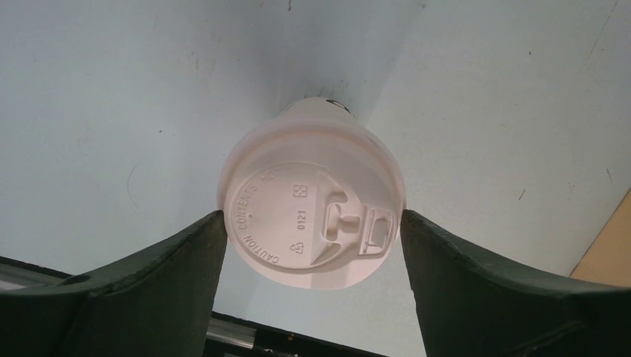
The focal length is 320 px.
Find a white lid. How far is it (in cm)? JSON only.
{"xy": [312, 195], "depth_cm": 13.7}
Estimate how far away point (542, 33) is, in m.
0.211
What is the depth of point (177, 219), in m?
0.289
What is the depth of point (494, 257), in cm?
9.1
